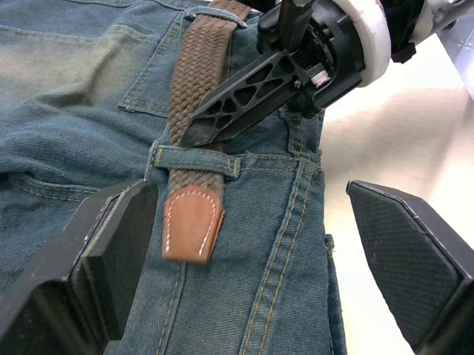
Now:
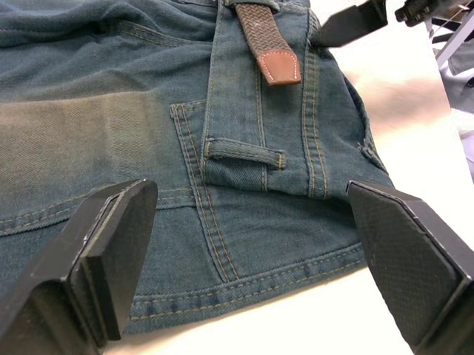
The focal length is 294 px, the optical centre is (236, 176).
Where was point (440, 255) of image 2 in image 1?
on the gripper
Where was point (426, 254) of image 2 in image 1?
on the gripper
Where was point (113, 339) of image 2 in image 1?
on the gripper
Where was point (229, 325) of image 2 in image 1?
out of view
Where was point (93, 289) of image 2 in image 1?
on the gripper
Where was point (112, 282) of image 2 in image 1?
on the gripper
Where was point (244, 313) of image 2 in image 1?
out of view
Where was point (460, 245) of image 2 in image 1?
on the gripper
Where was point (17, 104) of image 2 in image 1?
out of view
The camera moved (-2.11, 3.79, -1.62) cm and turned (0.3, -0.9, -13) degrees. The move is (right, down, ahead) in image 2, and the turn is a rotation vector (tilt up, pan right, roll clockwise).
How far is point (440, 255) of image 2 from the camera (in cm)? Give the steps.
In image 1: it moves with the camera, so can't triangulate
Depth by eye ≈ 6.0 cm
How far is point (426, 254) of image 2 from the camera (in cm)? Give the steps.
In image 1: it moves with the camera, so can't triangulate
Depth by eye ≈ 6.3 cm
